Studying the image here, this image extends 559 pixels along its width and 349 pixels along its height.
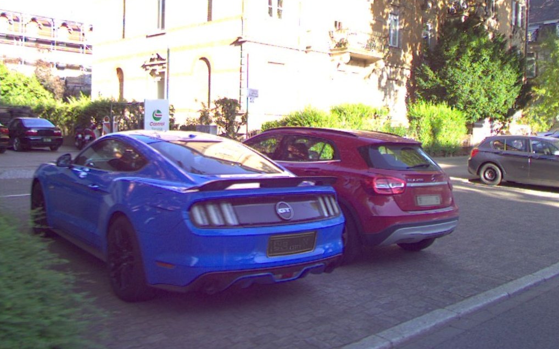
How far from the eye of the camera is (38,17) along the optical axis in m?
49.4

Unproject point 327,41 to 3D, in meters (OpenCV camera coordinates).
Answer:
(2.14, -5.81, 24.70)

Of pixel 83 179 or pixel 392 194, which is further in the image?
pixel 392 194

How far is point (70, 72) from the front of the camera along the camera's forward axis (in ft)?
170

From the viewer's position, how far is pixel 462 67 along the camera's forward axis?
28.1 m

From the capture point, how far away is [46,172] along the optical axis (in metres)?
6.39

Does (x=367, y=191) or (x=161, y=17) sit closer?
(x=367, y=191)

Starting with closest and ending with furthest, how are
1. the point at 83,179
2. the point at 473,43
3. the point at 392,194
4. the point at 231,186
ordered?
1. the point at 231,186
2. the point at 83,179
3. the point at 392,194
4. the point at 473,43

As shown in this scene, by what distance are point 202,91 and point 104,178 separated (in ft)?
62.4

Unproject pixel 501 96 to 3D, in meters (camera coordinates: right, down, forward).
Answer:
(10.98, -3.78, 27.93)

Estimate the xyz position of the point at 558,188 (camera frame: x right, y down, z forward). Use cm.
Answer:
(740, 32, 1531)

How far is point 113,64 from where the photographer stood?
28.8m

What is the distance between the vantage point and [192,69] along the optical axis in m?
24.0

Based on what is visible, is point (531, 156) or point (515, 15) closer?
point (531, 156)

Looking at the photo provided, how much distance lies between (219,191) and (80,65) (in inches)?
2095

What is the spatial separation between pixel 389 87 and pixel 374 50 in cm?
444

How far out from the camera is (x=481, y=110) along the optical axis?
2807 centimetres

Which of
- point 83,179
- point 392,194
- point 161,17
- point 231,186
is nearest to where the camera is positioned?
point 231,186

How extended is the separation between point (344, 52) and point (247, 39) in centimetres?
502

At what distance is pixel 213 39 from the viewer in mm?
22967

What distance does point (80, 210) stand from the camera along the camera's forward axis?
5549 millimetres

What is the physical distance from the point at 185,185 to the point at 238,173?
0.53m

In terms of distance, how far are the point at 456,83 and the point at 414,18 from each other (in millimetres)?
4426
